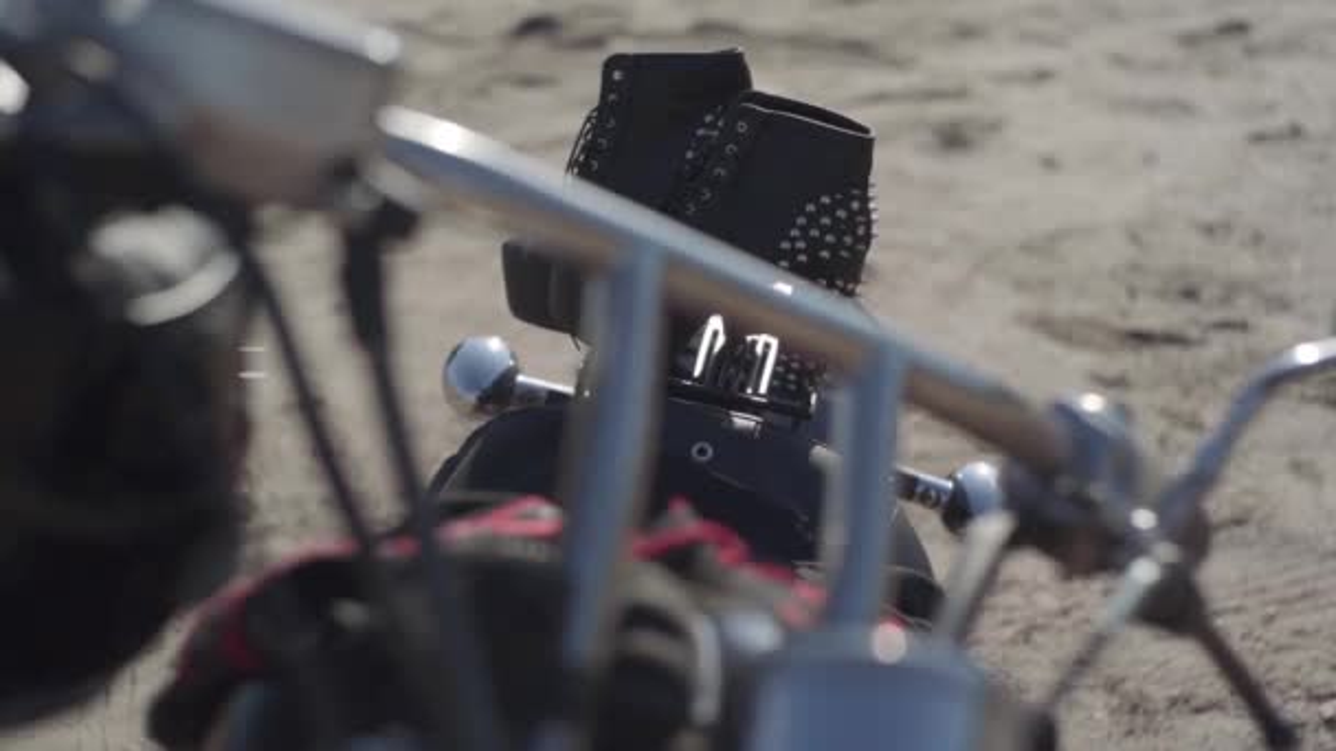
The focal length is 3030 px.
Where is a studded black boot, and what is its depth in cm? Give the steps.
Position in the image: (778, 216)
Edges: (765, 396), (792, 99)
Span in the image = sqrt((792 - 765)^2 + (396 - 99)^2) = 298 px
True span: about 19.0 cm
Distance from the camera = focal length * true span / span in the image = 3030 * 19.0 / 298 = 193.2 cm
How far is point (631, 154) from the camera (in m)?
1.994
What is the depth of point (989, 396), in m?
1.404
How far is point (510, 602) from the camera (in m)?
1.332
